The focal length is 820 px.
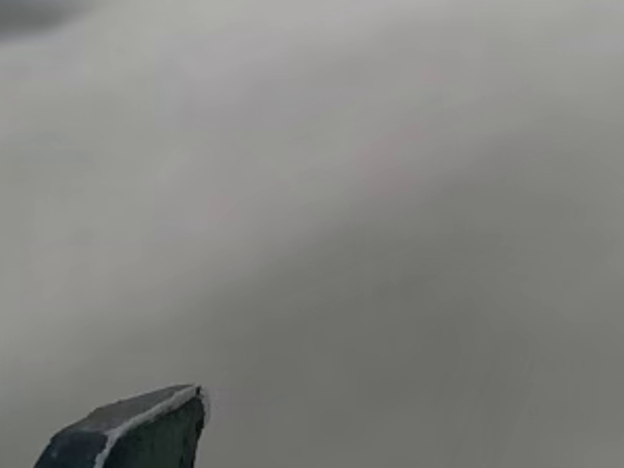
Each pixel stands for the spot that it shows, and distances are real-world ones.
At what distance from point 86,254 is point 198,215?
0.025m

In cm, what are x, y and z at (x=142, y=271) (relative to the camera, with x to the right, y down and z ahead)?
(-3.4, 0.8, 17.2)

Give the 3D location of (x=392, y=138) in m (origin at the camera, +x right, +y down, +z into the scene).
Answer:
(0.017, -0.020, 0.173)

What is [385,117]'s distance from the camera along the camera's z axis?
0.177m

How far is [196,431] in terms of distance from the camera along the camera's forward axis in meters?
0.105

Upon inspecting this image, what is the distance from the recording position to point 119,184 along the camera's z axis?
0.192m

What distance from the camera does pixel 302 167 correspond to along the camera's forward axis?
0.176 m

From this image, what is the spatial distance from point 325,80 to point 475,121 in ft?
0.127

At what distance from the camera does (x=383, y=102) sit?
18.0 centimetres

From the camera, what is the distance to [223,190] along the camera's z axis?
0.179m

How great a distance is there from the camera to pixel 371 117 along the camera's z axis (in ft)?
0.585

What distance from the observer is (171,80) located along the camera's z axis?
21.0cm

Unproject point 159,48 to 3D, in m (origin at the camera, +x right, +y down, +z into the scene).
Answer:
(-0.038, -0.047, 0.219)

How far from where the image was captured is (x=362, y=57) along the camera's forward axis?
19.2 centimetres

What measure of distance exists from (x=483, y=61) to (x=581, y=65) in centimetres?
2.2
